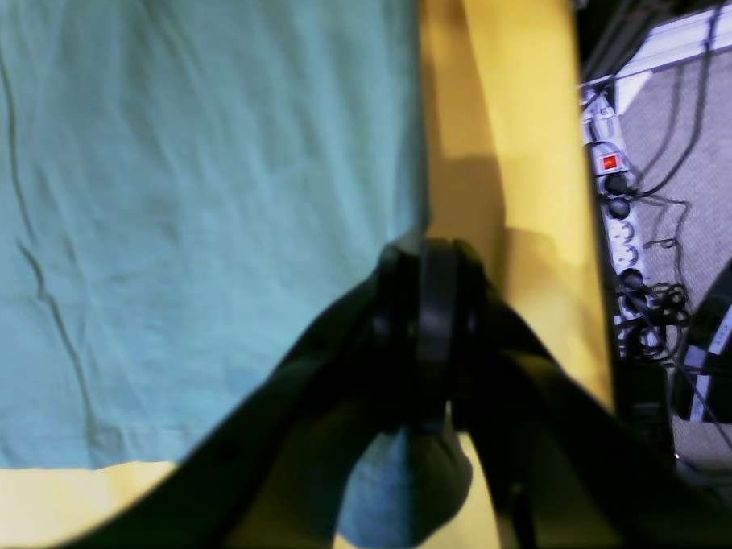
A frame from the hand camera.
Would you say pixel 597,106 or the T-shirt located at 139,232 is farther from the camera?
pixel 597,106
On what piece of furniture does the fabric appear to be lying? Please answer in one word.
Table
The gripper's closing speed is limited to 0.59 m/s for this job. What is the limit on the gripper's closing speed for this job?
The gripper's closing speed is limited to 0.59 m/s.
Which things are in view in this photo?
The photo shows a blue-green cloth, a yellowish tabletop, a dark gripper, a white power strip, black cables and a grey floor.
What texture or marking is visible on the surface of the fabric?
The fabric is plain and marked by creases and wrinkles.
